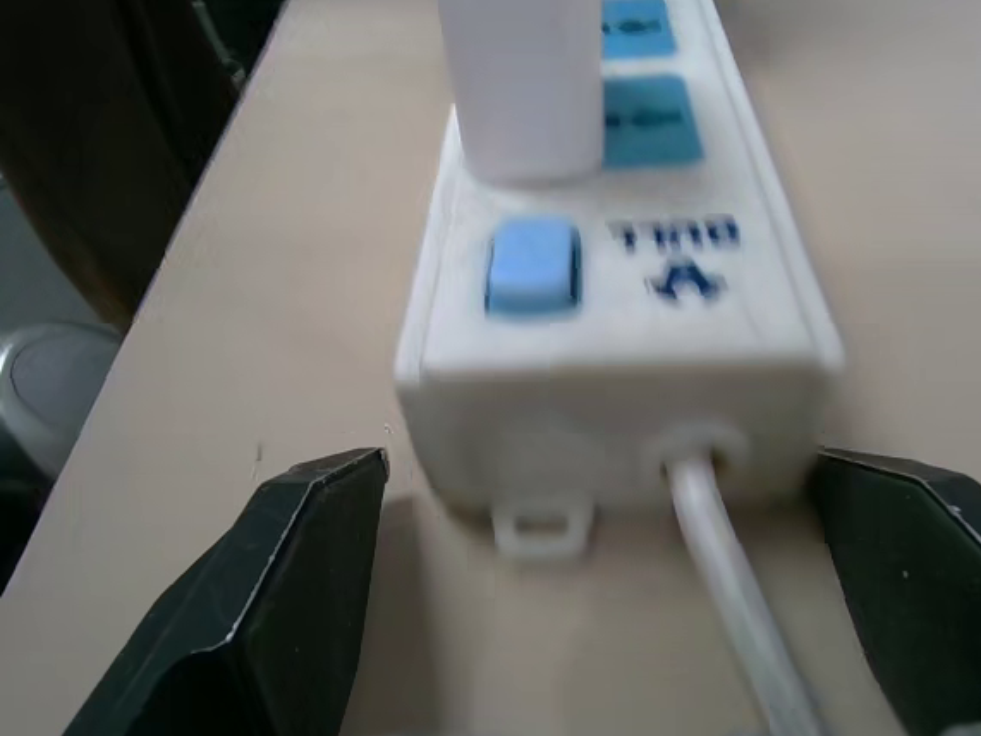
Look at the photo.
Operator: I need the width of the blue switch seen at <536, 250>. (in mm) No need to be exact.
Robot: The blue switch seen at <536, 250>: about 12 mm.
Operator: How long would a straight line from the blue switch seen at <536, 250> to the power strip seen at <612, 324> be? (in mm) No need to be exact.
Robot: roughly 15 mm
